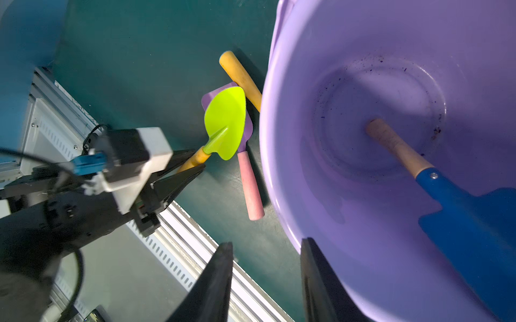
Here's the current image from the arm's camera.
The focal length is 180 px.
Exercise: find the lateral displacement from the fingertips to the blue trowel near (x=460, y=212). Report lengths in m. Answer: Right: 0.141 m.
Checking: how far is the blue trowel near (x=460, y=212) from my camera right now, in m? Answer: Around 0.127 m.
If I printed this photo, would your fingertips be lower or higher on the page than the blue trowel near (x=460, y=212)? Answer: Lower.
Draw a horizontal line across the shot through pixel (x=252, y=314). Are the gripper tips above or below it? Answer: Above.
